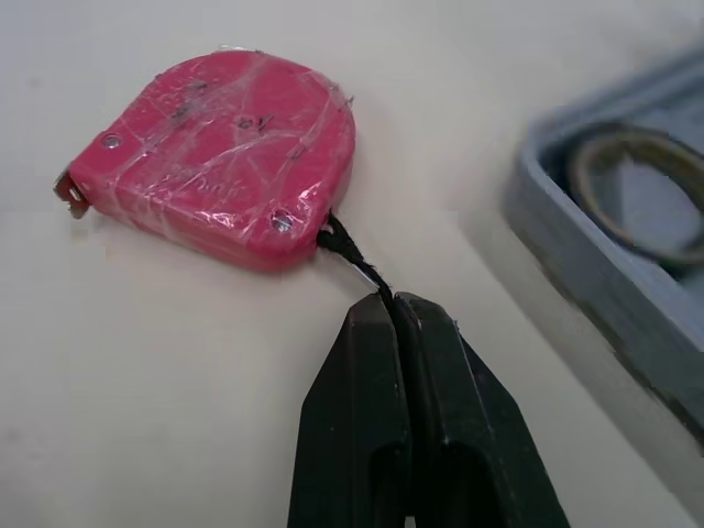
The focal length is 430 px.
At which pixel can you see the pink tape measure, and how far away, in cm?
(226, 182), 9.5 cm

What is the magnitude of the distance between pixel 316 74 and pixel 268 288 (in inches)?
2.31

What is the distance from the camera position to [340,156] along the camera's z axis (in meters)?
0.102

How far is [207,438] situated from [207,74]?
8.9 centimetres

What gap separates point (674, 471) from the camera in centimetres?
8.9

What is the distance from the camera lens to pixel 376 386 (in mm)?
65

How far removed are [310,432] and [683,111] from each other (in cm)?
13.8

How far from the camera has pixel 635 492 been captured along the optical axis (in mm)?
87

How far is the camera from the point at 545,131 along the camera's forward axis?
10.7cm

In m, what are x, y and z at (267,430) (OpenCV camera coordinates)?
(-0.018, 0.034, 0.089)

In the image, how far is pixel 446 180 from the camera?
0.120m

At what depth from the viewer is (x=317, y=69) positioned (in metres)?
0.139

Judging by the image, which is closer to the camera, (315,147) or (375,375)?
(375,375)

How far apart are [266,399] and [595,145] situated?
0.343 ft

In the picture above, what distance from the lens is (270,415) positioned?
3.55 inches

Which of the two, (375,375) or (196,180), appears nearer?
(375,375)

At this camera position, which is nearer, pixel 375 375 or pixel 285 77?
pixel 375 375

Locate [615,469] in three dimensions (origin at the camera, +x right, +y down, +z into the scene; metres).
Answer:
(0.054, 0.042, 0.089)
